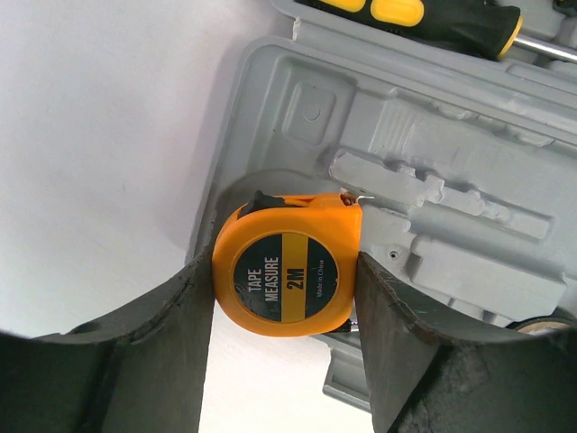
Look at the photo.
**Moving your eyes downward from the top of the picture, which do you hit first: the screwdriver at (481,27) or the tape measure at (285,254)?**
the screwdriver

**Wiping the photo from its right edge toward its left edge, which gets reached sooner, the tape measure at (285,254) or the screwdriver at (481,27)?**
the screwdriver

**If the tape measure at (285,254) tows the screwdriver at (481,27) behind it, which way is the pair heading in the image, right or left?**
left

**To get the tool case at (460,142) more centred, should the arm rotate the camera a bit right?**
yes

